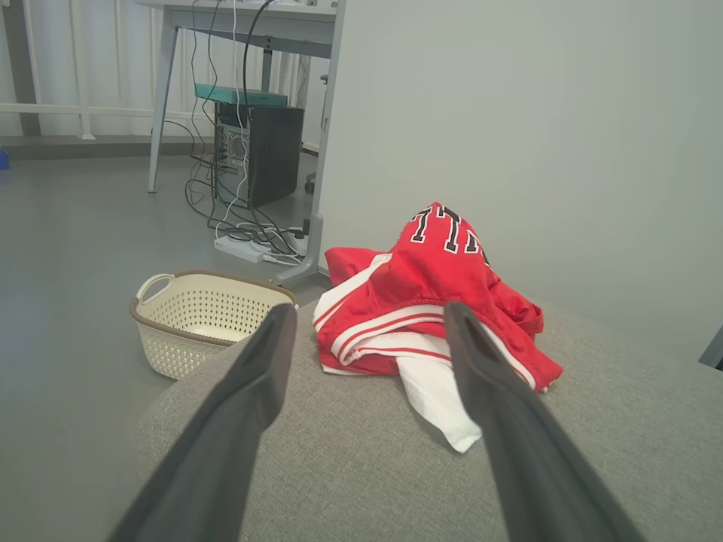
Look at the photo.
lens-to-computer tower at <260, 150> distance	1661 millimetres
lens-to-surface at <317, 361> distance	319 millimetres
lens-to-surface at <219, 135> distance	1640 millimetres
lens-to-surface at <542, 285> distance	782 millimetres
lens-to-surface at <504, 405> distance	67 millimetres
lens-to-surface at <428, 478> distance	231 millimetres
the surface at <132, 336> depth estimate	836 millimetres
